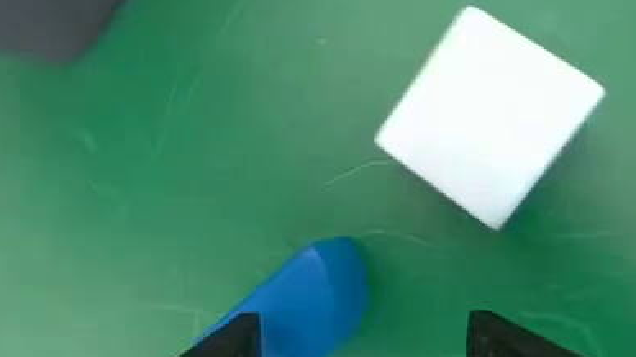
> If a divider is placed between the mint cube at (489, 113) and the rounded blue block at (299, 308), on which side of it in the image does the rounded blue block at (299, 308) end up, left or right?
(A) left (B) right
A
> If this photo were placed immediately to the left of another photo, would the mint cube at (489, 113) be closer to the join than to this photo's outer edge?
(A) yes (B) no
A
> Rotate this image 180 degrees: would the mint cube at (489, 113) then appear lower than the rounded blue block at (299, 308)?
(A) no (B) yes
B
